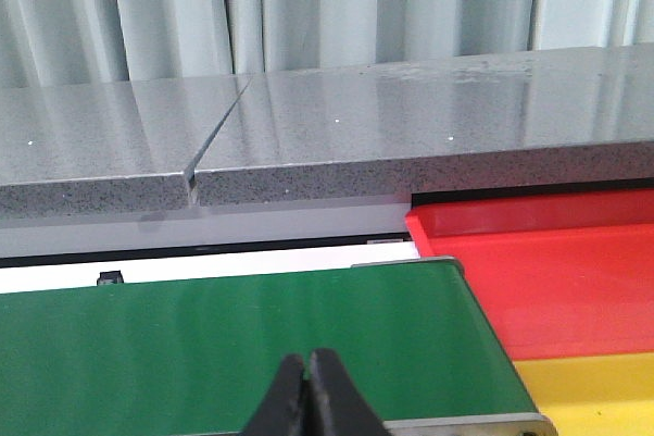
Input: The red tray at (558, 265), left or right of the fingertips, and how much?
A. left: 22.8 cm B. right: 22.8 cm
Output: B
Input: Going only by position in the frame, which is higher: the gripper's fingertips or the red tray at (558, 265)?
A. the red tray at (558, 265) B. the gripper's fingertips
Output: A
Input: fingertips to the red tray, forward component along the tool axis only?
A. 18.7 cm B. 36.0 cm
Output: B
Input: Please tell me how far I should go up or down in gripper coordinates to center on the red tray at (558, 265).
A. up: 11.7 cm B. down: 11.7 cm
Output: B
